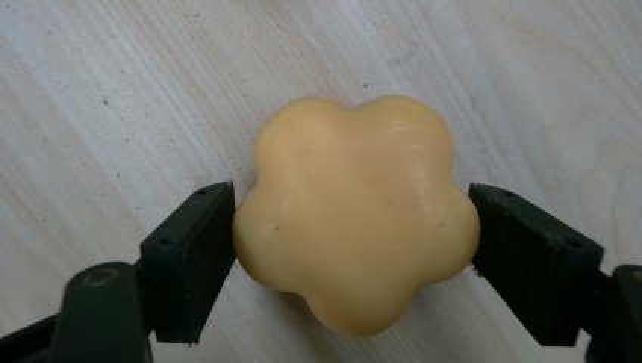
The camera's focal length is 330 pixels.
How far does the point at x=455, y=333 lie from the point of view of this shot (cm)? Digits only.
11.8
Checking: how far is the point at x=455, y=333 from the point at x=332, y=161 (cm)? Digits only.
8.9
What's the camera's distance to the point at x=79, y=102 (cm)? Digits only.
10.9
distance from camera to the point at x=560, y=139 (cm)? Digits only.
11.6
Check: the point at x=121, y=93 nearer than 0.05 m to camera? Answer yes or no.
no
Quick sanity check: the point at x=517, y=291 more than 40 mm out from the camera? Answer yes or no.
yes
